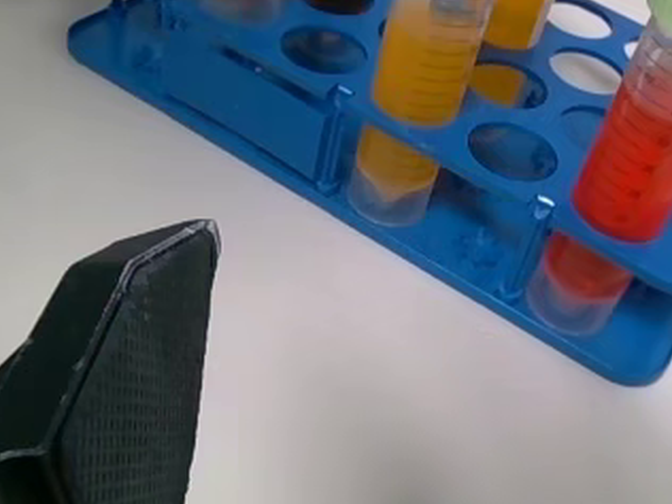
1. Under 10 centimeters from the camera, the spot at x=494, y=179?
No.
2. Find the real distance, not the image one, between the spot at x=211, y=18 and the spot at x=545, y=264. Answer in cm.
13 centimeters.
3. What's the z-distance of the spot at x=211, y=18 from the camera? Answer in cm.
28 centimeters.
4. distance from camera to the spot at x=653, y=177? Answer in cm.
21 centimeters.
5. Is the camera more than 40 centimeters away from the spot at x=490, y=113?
No.
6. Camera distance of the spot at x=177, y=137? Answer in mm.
304 millimeters.
